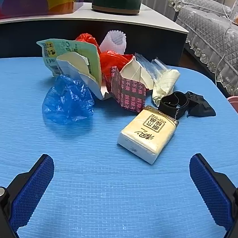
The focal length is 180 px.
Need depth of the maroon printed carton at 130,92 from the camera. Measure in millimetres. approx. 270 millimetres
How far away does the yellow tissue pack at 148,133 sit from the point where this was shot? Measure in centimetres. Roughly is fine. approx. 21 centimetres
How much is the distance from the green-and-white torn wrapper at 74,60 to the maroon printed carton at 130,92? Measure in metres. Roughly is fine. approx. 0.10 metres
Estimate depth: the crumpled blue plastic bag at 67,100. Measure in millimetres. approx. 211 millimetres
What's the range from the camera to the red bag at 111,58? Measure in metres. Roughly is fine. approx. 0.29 metres
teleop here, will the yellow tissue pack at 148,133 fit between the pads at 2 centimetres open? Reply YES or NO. NO
